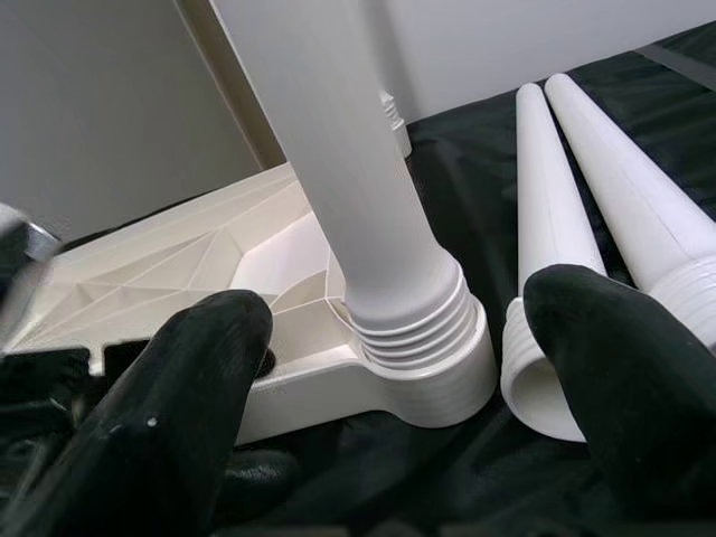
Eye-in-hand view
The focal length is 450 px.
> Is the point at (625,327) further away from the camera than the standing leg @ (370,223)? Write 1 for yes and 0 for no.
0
